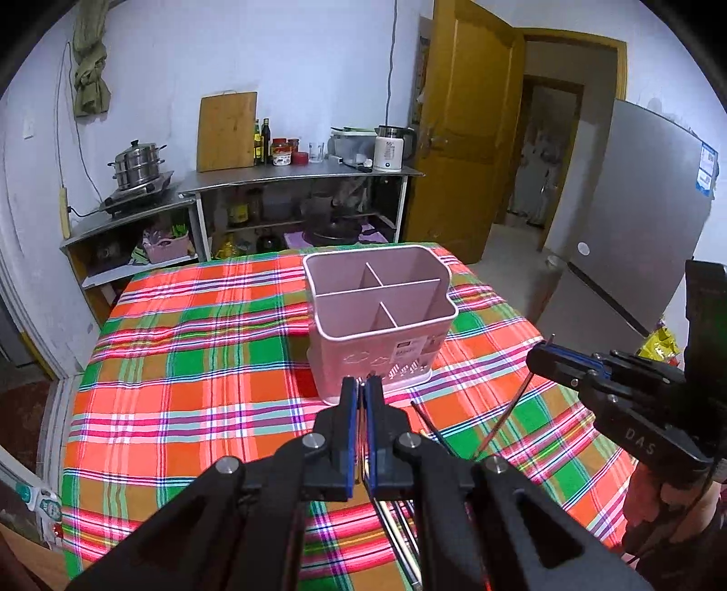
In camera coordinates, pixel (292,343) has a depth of 36 cm.
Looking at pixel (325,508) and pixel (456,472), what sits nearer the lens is pixel (456,472).
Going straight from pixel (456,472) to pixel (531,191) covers 419 cm.
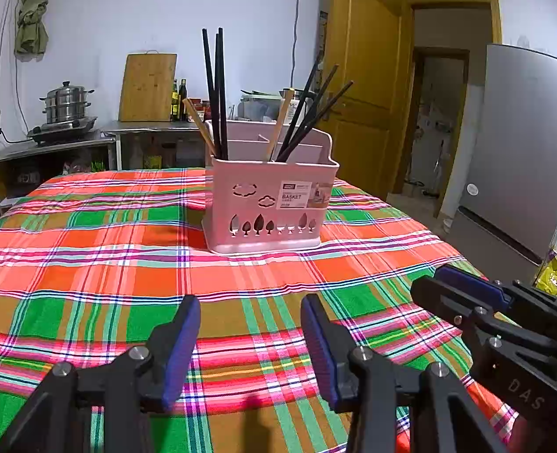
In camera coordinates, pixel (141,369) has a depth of 6 cm.
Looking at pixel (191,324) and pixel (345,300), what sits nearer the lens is pixel (191,324).
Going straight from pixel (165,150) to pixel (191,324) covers 158 cm.
